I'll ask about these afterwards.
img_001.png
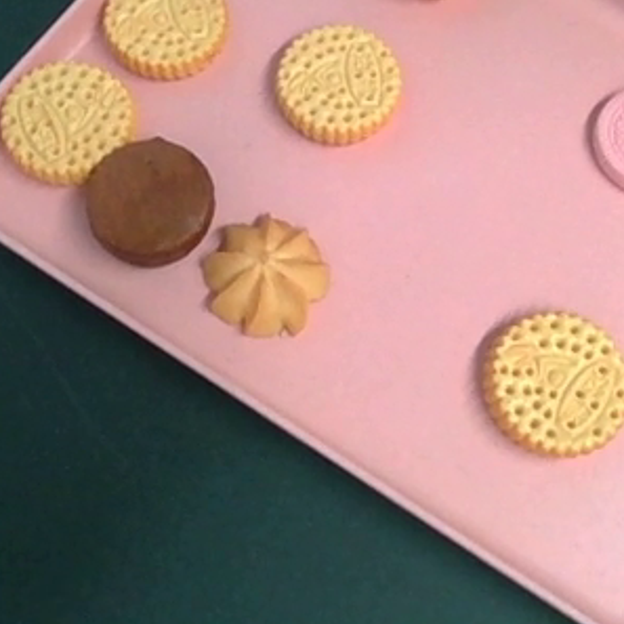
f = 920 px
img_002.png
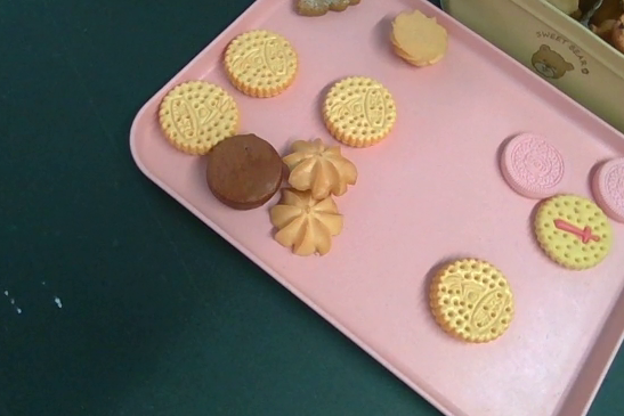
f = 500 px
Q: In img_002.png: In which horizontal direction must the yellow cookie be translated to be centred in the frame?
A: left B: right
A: A
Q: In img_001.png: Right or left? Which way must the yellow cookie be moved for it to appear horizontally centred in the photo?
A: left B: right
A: B
